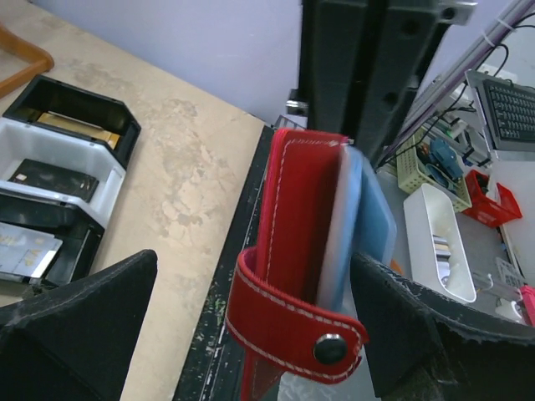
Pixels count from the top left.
what sideways move puts the gripper in line with the card holder at x=287, y=334?

right by 1.3 centimeters

I'd like the distance from the camera to the card holder at x=287, y=334.

10.5 centimeters

